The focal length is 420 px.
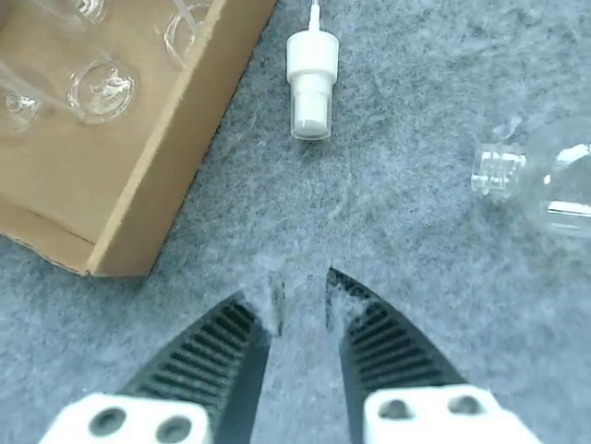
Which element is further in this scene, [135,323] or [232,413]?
[135,323]

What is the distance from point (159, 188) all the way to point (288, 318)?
7.7 cm

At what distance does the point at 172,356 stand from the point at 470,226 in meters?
0.129

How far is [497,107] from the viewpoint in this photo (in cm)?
17.7

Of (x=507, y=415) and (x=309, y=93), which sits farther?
(x=309, y=93)

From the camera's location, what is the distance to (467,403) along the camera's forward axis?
78mm

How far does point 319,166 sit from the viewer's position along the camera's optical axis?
18.8 centimetres

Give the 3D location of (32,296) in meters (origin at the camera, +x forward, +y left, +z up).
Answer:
(0.206, 0.129, -0.037)

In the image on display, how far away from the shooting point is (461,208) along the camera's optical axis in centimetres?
17.3

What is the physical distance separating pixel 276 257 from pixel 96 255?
7.2cm

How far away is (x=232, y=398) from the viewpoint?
0.089 m

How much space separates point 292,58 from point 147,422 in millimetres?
151

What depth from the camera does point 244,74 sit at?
0.666 feet

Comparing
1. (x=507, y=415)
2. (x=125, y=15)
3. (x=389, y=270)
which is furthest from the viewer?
(x=125, y=15)

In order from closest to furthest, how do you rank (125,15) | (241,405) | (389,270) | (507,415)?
(507,415) → (241,405) → (389,270) → (125,15)

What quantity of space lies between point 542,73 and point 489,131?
3.3 centimetres

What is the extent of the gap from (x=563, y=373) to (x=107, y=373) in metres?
0.190

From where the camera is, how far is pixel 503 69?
17.9 centimetres

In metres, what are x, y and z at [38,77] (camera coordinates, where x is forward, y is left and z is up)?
(0.226, 0.139, 0.077)

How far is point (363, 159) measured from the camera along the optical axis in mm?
185

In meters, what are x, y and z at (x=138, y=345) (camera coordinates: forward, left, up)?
(0.191, 0.071, -0.057)

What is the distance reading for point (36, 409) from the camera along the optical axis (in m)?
0.195
